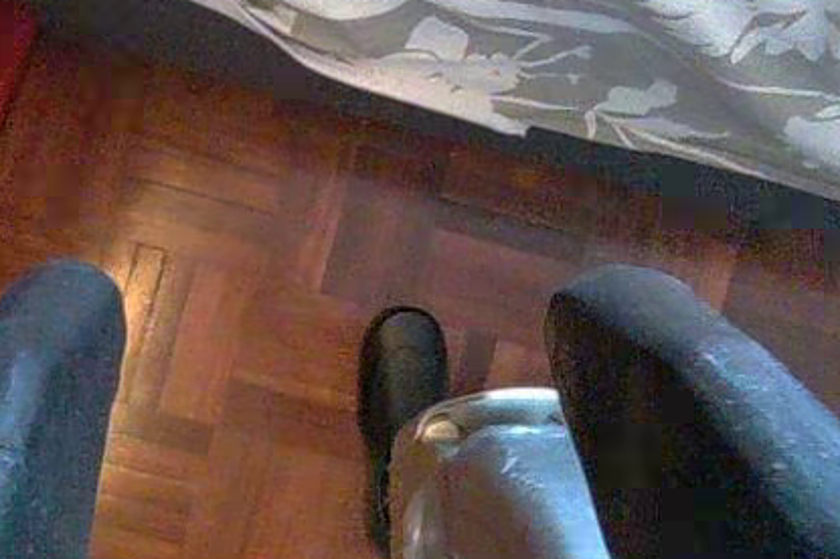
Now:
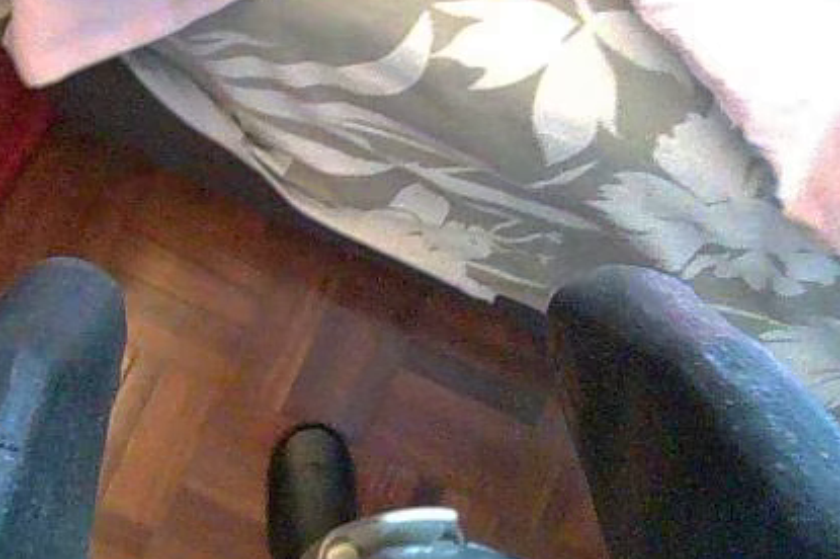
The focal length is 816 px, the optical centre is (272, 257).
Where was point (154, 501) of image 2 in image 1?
[211, 398]
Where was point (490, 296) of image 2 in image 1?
[522, 130]
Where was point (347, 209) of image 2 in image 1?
[359, 60]
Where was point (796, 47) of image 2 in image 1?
out of view
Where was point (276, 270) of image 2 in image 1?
[293, 149]
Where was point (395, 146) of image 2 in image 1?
out of view
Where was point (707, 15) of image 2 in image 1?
out of view
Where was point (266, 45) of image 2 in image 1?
out of view
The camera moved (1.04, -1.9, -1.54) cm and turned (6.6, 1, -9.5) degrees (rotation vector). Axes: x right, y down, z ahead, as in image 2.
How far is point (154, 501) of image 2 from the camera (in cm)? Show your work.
In image 1: (211, 398)
Lens distortion: small
With the camera's turn undone = (211, 398) rotated by (-6.6, -1, 9.5) degrees = (164, 483)
Parallax in y = 483 - 501 = -18 px
Pixels from centre = 483 - 257 = 226 px
Depth = (focal length * move down - pixels from centre * move ahead) / parallax = (816 * (-1.9) - 226 * (-1.54)) / (-18) = (-1550.4 - (-348.04)) / (-18) = -1202.36 / (-18) = 66.8 cm
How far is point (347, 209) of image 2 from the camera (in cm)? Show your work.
In image 1: (359, 60)
Lens distortion: small
With the camera's turn undone = (359, 60) rotated by (-6.6, -1, 9.5) degrees = (366, 172)
Parallax in y = 172 - 209 = -37 px
Pixels from centre = 172 - 257 = -85 px
Depth = (focal length * move down - pixels from centre * move ahead) / parallax = (816 * (-1.9) - (-85) * (-1.54)) / (-37) = (-1550.4 - 130.9) / (-37) = -1681.3 / (-37) = 45.4 cm
